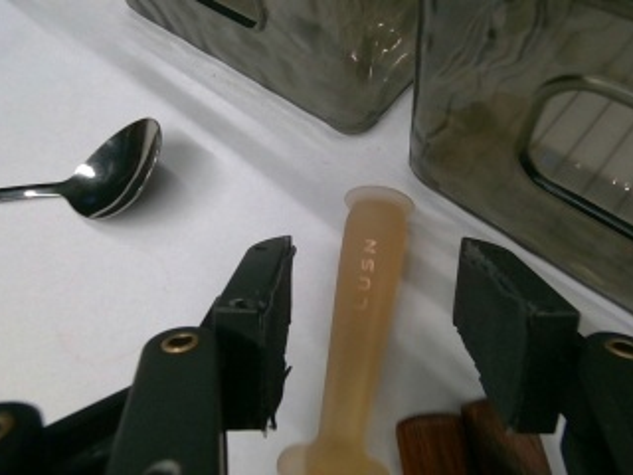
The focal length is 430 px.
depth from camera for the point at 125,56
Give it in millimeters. approximately 197 mm
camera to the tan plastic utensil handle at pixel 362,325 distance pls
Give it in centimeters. approximately 11.1 cm
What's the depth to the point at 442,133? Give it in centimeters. approximately 11.3 cm
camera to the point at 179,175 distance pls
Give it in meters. approximately 0.160 m
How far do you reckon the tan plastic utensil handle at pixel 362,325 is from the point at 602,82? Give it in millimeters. approximately 73 mm
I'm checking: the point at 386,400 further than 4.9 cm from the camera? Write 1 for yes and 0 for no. 1
